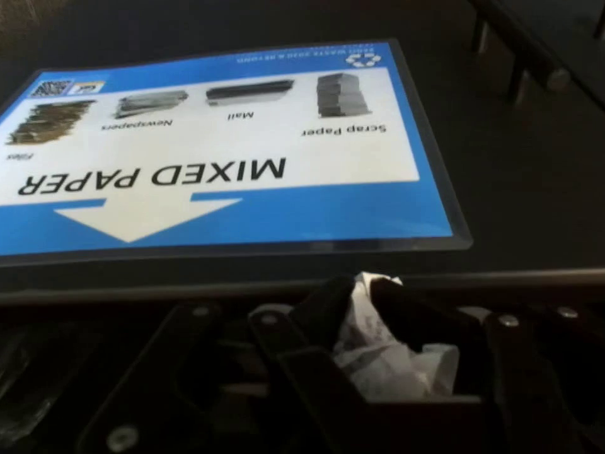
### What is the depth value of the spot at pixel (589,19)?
14.0 inches

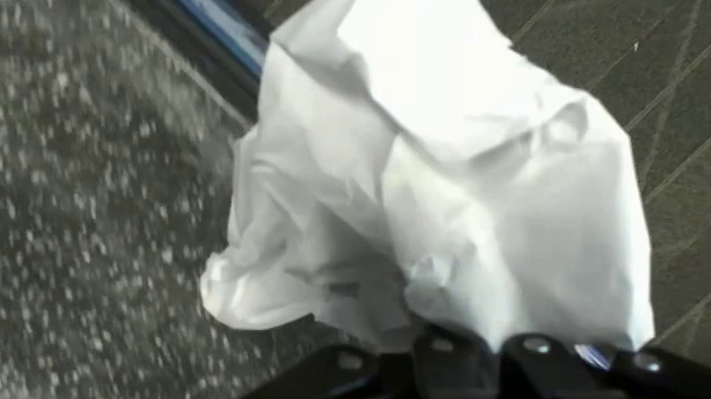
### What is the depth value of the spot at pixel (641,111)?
40.9 inches

